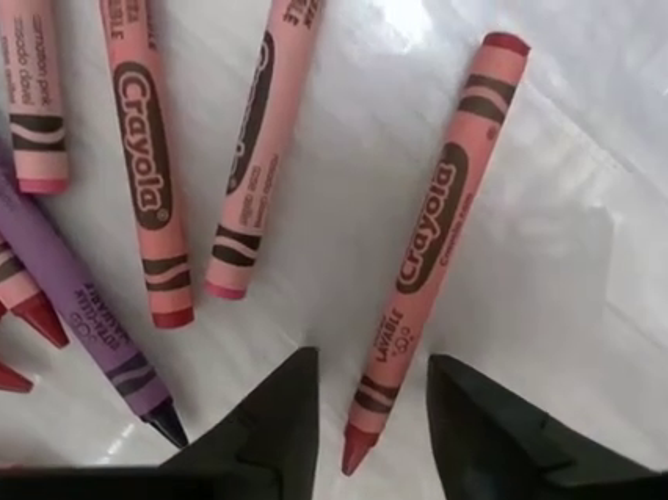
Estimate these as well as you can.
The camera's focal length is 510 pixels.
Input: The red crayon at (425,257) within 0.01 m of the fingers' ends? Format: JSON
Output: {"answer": false}
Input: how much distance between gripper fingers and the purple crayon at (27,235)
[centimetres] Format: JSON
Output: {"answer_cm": 7}
